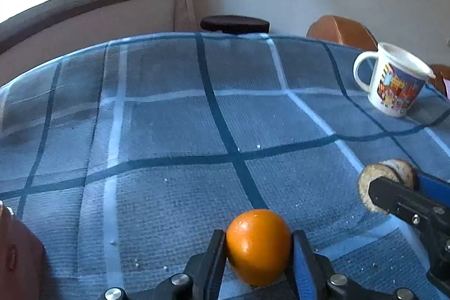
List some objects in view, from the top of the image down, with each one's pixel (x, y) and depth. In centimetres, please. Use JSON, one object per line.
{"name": "black round stool", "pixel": [234, 24], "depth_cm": 157.8}
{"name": "brown leather chair", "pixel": [340, 30], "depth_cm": 101.5}
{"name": "white mug", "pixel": [399, 76], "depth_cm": 25.2}

